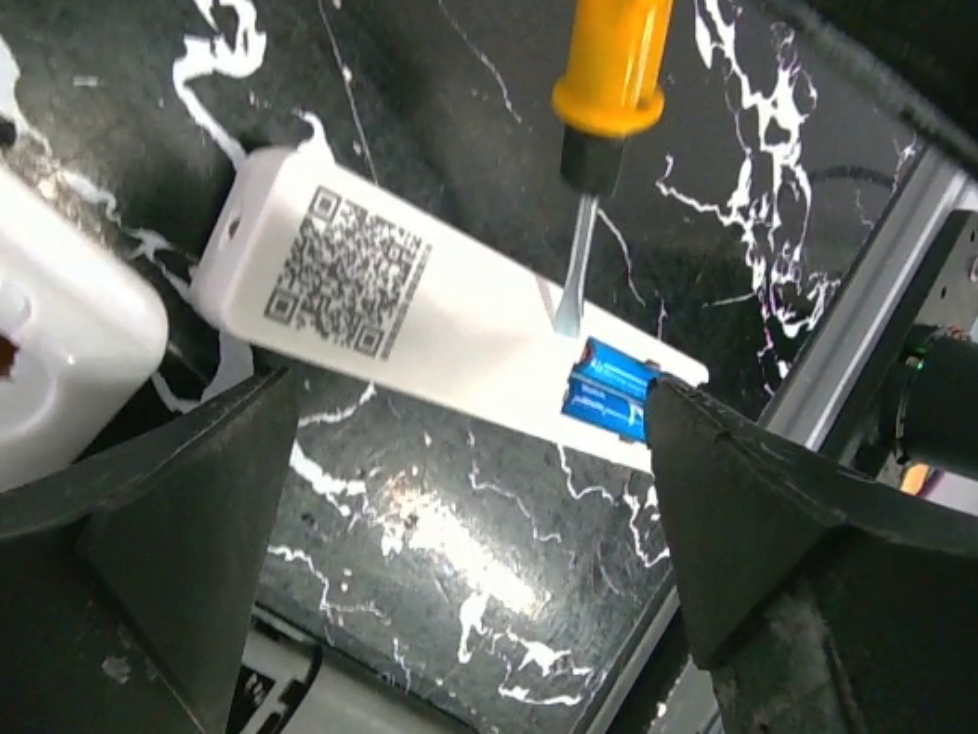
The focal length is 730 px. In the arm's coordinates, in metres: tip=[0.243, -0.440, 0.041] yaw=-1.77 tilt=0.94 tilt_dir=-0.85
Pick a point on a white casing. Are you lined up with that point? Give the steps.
White casing: pixel (478, 352)
Spot straight below the gripper: (444, 380)
Offset right in the picture ≈ 0.009 m
Offset up in the picture ≈ 0.005 m
Picture right, in the arm's axes = (cos(yaw), sin(yaw)) = (cos(-1.77), sin(-1.77)) = (-0.198, -0.980)
Picture up, in the arm's axes = (-sin(yaw), cos(yaw)) = (0.980, -0.198)
Move = offset right × picture right + offset up × picture up = 0.009 × (-0.198, -0.980) + 0.005 × (0.980, -0.198) = (0.003, -0.010) m
New position = tip + move = (0.243, -0.440) + (0.003, -0.010) = (0.246, -0.450) m
Distance to move = √(0.003² + (-0.010)²) = 0.010 m
Lined up (within 0.02 m)? 0.010 < 0.02, so yes
